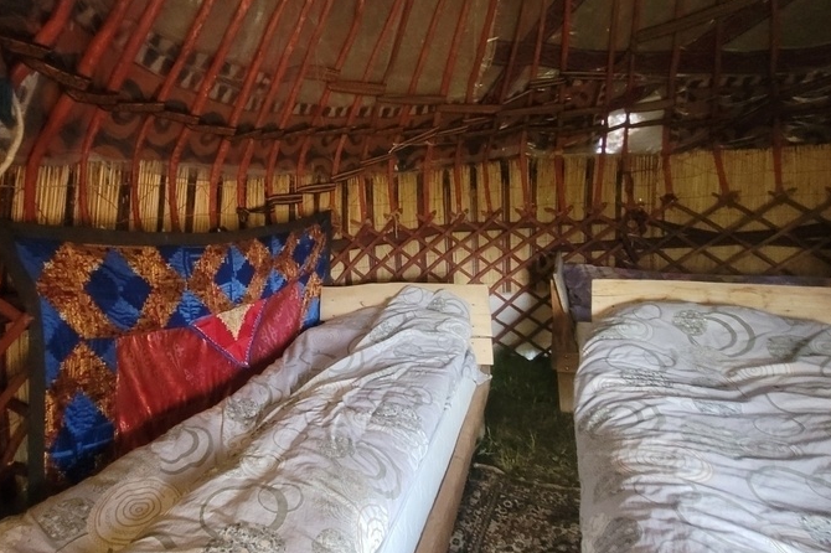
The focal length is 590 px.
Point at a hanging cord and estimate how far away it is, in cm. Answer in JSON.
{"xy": [16, 138], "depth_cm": 122.5}
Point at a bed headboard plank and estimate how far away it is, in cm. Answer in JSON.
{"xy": [747, 296], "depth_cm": 198.8}
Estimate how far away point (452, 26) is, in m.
2.132
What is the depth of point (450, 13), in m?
2.103
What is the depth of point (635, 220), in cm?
242.7
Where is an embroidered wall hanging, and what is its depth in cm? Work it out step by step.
Location: (149, 327)
Opposite edges: (32, 382), (328, 246)
Size in the image = sqrt((328 - 32)**2 + (382 - 246)**2) = 326 px
Physical size ~ 89.4 cm
Distance = focal length * physical size / size in the image = 590 * 89.4 / 326 = 161.8 cm
